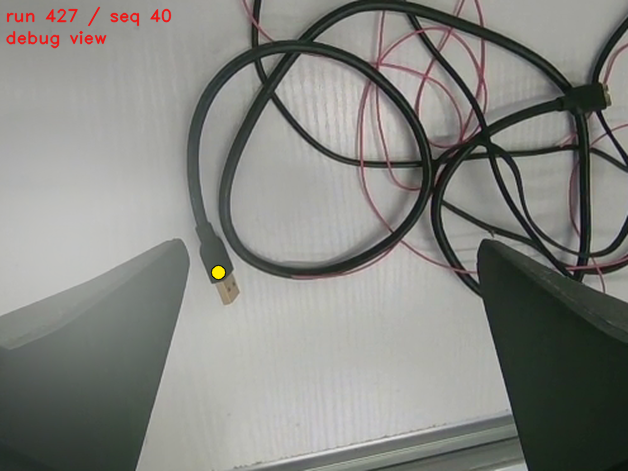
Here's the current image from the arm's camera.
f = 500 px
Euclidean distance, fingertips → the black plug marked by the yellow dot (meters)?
0.099m.
